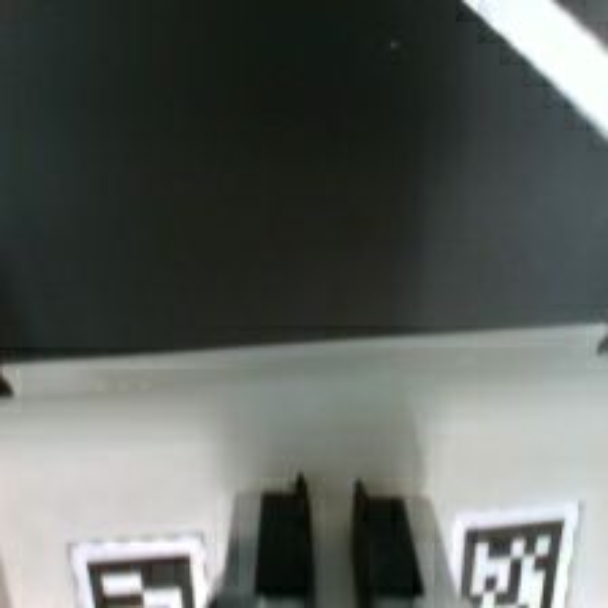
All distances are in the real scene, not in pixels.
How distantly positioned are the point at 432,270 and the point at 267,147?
0.06 metres

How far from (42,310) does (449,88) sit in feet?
0.50

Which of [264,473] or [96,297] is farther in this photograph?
[96,297]

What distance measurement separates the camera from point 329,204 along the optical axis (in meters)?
0.15

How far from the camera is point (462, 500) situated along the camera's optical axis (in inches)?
3.47

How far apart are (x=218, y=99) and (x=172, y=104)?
16 millimetres

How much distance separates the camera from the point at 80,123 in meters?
0.15

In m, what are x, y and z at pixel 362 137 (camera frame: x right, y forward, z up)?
(0.018, 0.141, 0.030)

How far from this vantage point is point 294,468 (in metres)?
0.09

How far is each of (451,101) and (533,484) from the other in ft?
0.24

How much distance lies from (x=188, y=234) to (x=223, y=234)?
13 millimetres

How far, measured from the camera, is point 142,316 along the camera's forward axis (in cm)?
15.9

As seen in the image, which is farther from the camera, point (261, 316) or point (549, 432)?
point (261, 316)

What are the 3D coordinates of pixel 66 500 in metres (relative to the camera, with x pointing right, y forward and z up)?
(-0.048, 0.086, -0.023)

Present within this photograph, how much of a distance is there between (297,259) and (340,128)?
3.0cm

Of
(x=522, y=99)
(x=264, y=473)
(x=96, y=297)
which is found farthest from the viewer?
(x=96, y=297)

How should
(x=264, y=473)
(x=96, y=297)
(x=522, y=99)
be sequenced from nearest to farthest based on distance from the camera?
(x=264, y=473)
(x=522, y=99)
(x=96, y=297)

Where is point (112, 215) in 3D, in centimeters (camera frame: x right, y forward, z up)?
(-6.9, 15.1, 1.7)

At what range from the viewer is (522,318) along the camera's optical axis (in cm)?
15.0

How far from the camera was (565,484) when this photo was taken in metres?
0.09

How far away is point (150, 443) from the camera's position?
0.276ft

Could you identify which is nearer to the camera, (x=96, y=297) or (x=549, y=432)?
(x=549, y=432)

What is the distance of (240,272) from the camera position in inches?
6.03
